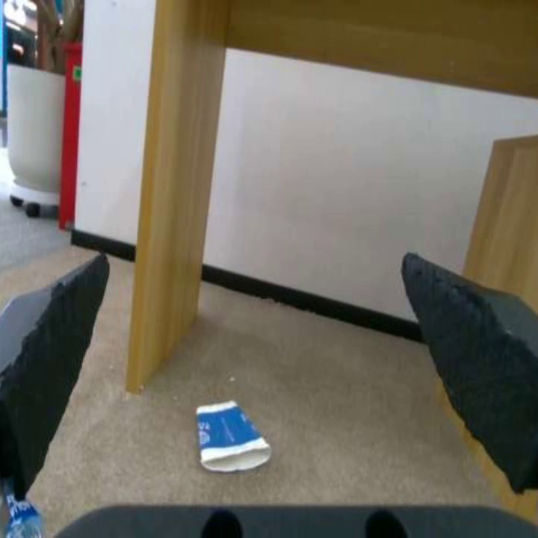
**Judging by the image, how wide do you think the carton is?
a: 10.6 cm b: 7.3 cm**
a

